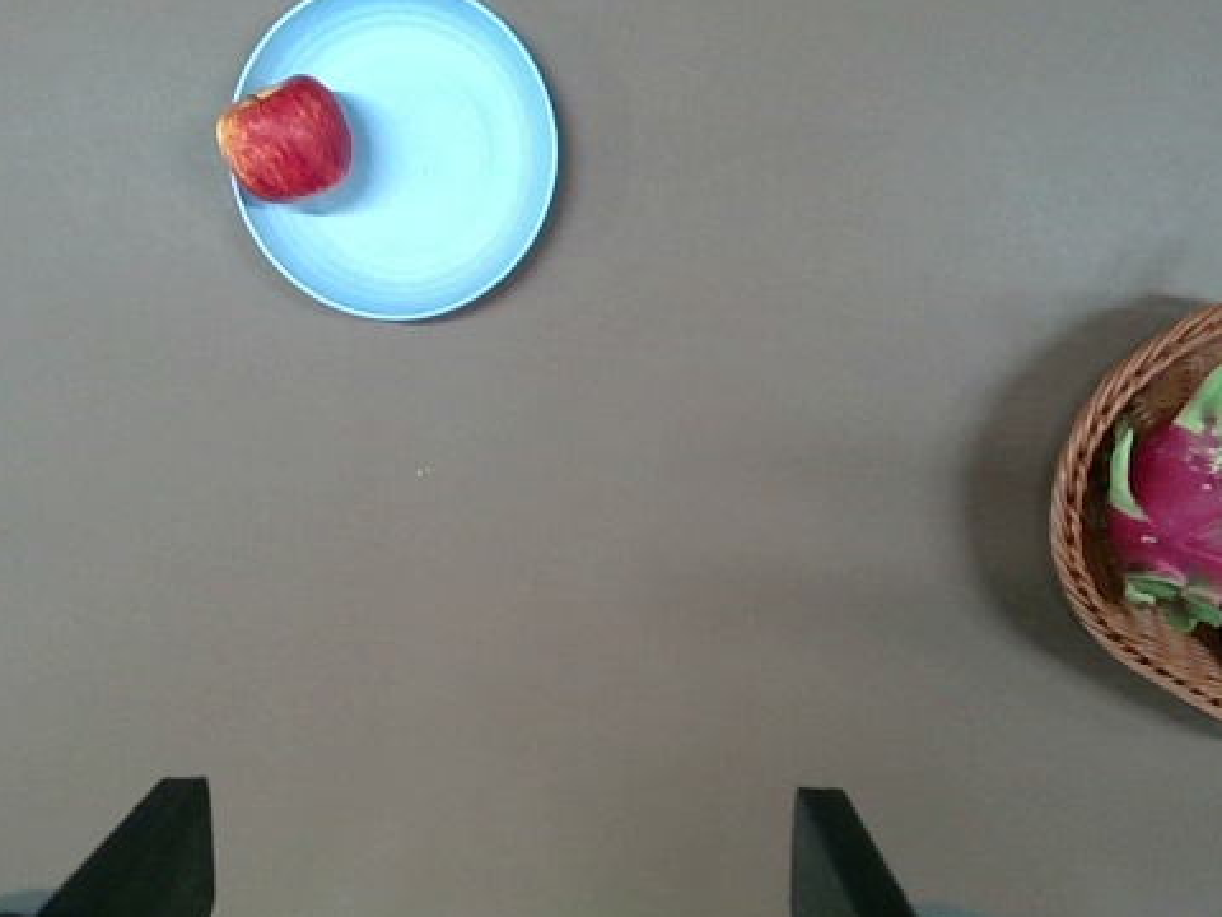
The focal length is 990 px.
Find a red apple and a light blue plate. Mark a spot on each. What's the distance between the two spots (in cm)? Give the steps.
Red apple: at (283, 136), depth: about 54.6 cm
Light blue plate: at (441, 205), depth: about 60.9 cm
Difference in the image plane: about 8.3 cm
Depth difference = 60.9 - 54.6 = 6.3 cm
Total distance = sqrt(difference in the image plane^2 + depth difference^2) = sqrt(8.3^2 + 6.3^2) = 10.4 cm
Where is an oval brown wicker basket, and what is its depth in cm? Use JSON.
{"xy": [1149, 385], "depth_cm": 57.3}
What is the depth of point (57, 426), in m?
0.650
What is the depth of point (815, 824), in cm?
13.7
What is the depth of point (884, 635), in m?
0.663
